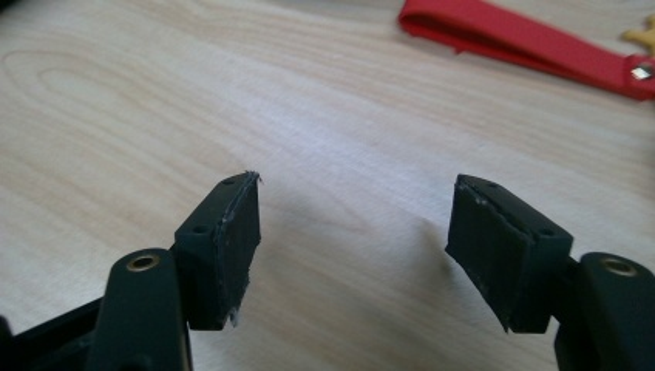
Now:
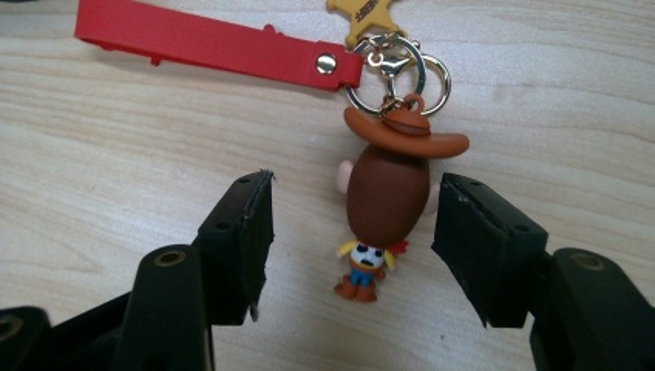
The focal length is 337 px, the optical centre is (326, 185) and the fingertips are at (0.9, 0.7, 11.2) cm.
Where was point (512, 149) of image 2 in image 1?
out of view
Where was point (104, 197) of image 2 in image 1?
[388, 154]
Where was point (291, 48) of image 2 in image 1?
[604, 56]
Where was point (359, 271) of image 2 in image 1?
out of view
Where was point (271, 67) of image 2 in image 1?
[586, 66]
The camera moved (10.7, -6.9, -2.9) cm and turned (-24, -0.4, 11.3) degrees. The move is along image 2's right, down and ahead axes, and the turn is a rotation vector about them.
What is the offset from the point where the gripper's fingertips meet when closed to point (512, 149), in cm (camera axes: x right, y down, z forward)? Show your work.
Match in image 1: out of view, so can't triangulate
Depth by eye ≈ 12.7 cm
Right of the camera = (x − centre x) × depth ÷ focal length = (512 − 326) × 12.7 ÷ 337 = 7.0 cm
Down from the camera = (y − centre y) × depth ÷ focal length = (149 − 185) × 12.7 ÷ 337 = -1.4 cm
Offset = (right, down, depth) − fingertips = (7.0, -1.4, 12.7) − (0.9, 0.7, 11.2) = (6.1, -2.1, 1.5) cm
Between the fingers? no
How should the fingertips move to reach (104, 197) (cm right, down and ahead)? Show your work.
Match in image 1: (388, 154)
Lens distortion: small
Corrected for the turn = (388, 154) rotated by (24, 0.4, -11.3) degrees = (376, -18)
Shift in x = 376 − 104 = 272 px
Pixels from centre = 376 − 326 = 50 px
Depth = (focal length × move right − pixels from centre × move ahead) ÷ shift = (337 × 10.7 − 50 × (-2.9)) ÷ 272 = (3605.9 − (-145)) ÷ 272 = 3750.9 ÷ 272 = 13.8 cm
Right of the camera = (x − centre x) × depth ÷ focal length = (104 − 326) × 13.8 ÷ 337 = -9.1 cm
Down from the camera = (y − centre y) × depth ÷ focal length = (197 − 185) × 13.8 ÷ 337 = 0.5 cm
Offset = (right, down, depth) − fingertips = (-9.1, 0.5, 13.8) − (0.9, 0.7, 11.2) = (-10.0, -0.2, 2.6) cm
Between the fingers? no
